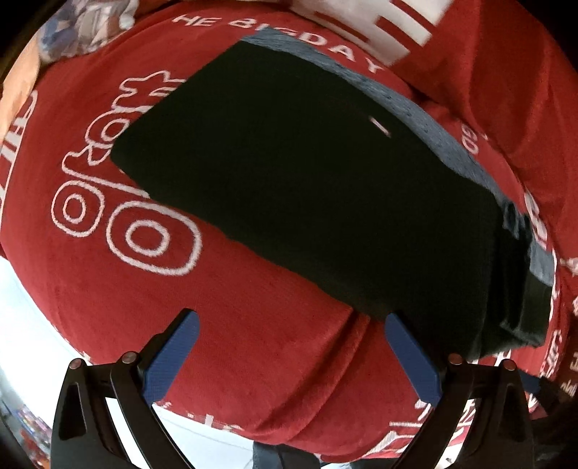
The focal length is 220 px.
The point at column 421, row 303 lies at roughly 16.2 centimetres from the camera.
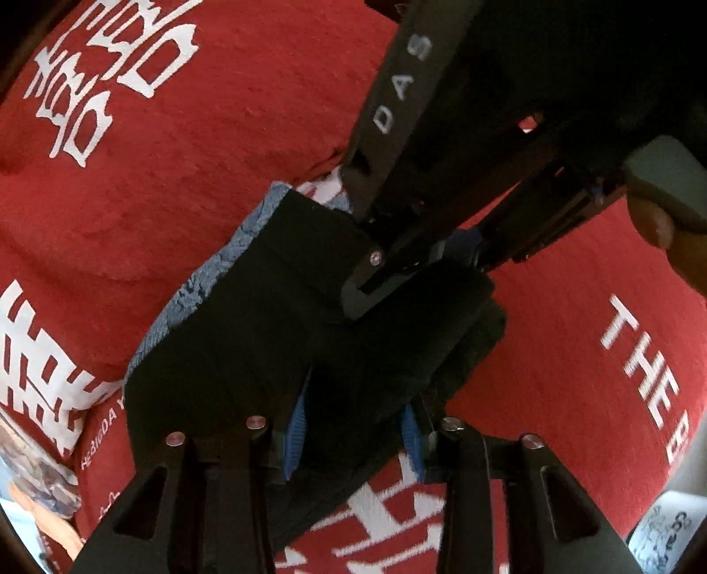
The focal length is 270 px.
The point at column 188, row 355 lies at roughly 16.0 centimetres from the camera.
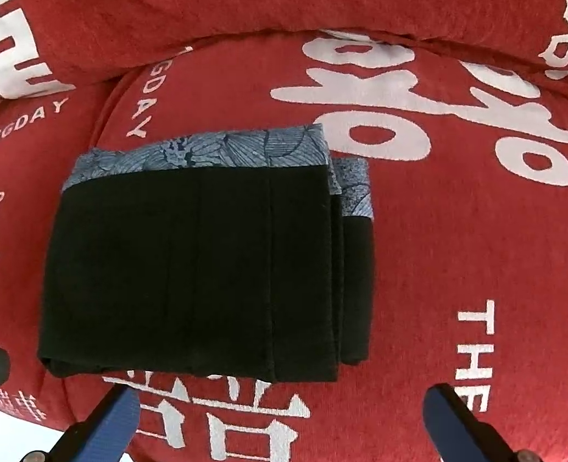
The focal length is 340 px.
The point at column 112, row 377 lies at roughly 29.5 centimetres from the camera.
